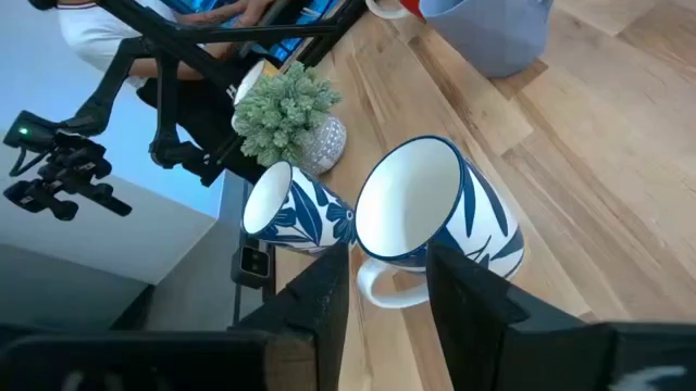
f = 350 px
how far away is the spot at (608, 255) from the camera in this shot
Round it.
About 22 centimetres from the camera.

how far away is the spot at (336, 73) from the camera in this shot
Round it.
About 65 centimetres from the camera.

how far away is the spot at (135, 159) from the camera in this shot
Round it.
About 299 centimetres from the camera.

